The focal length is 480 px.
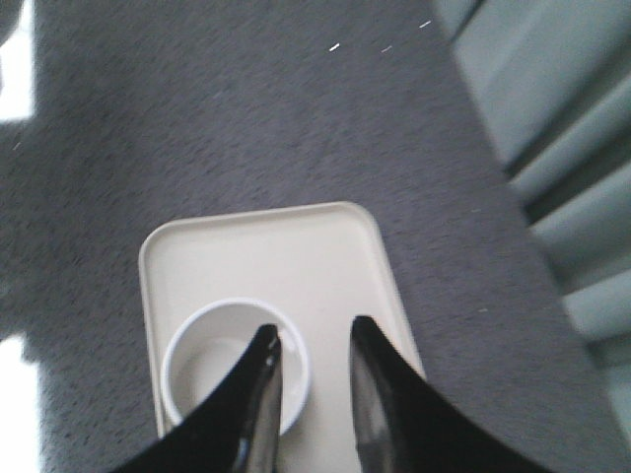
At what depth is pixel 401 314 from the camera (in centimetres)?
44.9

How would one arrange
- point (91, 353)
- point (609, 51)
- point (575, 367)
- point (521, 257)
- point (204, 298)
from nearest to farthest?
1. point (91, 353)
2. point (204, 298)
3. point (609, 51)
4. point (575, 367)
5. point (521, 257)

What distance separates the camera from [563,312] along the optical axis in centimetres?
51.2

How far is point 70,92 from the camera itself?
18.70 inches

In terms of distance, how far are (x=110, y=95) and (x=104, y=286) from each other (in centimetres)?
20.1

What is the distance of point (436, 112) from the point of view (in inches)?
23.45

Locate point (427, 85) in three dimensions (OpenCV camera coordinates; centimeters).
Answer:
(14.4, -17.6, 61.3)

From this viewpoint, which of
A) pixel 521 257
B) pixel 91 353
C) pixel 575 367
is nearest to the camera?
pixel 91 353

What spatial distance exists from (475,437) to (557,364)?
18.87 inches

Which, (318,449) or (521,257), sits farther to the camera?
(521,257)

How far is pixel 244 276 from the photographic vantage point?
434 mm

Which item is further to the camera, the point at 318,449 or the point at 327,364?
the point at 327,364

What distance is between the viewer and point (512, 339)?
0.481 meters

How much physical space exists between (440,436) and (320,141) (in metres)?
0.477

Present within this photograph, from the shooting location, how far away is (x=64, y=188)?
16.84 inches

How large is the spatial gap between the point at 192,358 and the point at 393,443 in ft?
1.129

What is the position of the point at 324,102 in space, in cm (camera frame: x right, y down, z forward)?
(1.4, -14.0, 55.7)

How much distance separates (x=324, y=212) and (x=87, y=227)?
215 millimetres

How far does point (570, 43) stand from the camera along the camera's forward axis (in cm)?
47.4

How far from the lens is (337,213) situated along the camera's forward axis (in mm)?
488

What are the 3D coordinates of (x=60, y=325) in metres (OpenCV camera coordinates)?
(-0.193, 0.077, 0.376)

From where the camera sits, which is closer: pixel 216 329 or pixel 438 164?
pixel 216 329

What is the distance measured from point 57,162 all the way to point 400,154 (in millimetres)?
348
